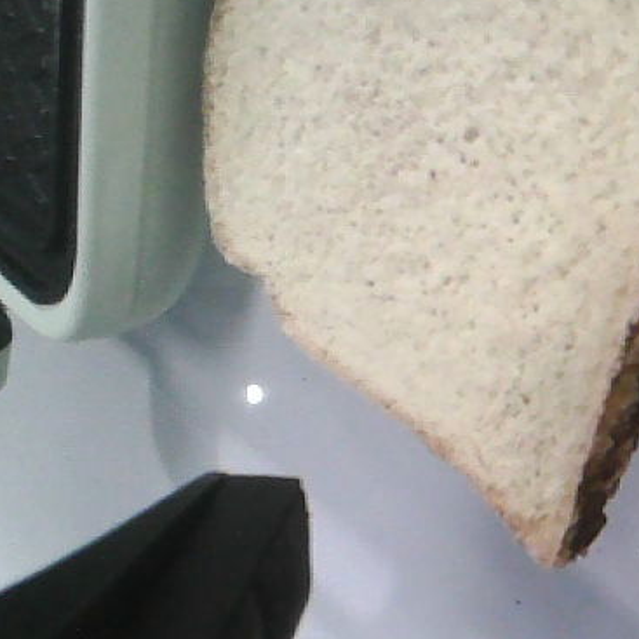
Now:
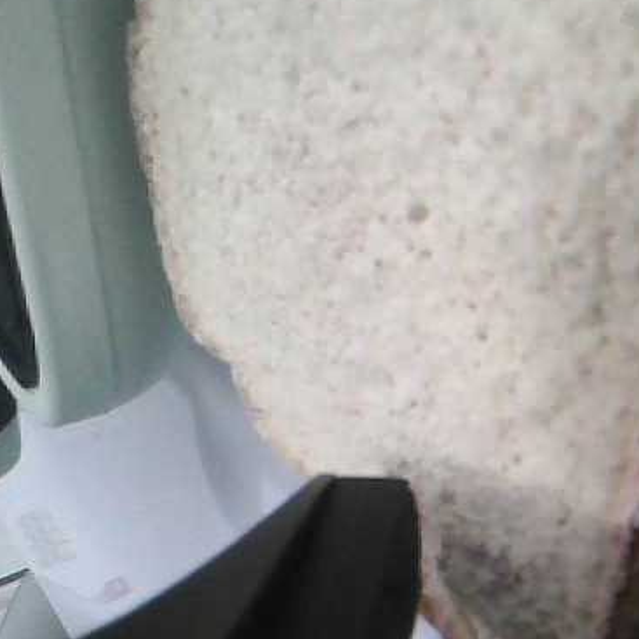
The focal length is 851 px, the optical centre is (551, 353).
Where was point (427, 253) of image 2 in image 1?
[476, 162]
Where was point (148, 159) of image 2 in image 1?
[210, 106]
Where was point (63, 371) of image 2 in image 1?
[97, 279]
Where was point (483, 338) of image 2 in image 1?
[516, 221]
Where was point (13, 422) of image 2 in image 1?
[8, 346]
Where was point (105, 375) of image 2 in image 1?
[128, 290]
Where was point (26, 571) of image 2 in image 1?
out of view
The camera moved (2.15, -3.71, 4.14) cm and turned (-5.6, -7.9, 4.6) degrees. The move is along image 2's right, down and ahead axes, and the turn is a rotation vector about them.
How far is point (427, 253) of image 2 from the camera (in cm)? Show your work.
Match in image 1: (476, 162)
Lens distortion: small
Without the rotation = (476, 162) rotated by (5.6, 7.9, -4.6) degrees = (574, 75)
Shift in y = 75 − 253 = -178 px
Pixels from centre = 75 − 353 = -278 px
Depth = (focal length × move down − pixels from centre × move ahead) / shift = (851 × (-3.71) − (-278) × 4.14) / (-178) = (-3157.21 − (-1150.92)) / (-178) = -2006.29 / (-178) = 11.3 cm
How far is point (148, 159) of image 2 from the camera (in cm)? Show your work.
Match in image 1: (210, 106)
Lens distortion: small
Without the rotation = (210, 106) rotated by (5.6, 7.9, -4.6) degrees = (310, 50)
Shift in x = 310 − 148 = 162 px
Pixels from centre = 310 − 551 = -241 px
Depth = (focal length × move right − pixels from centre × move ahead) / shift = (851 × 2.15 − (-241) × 4.14) / 162 = (1829.65 − (-997.74)) / 162 = 2827.39 / 162 = 17.5 cm
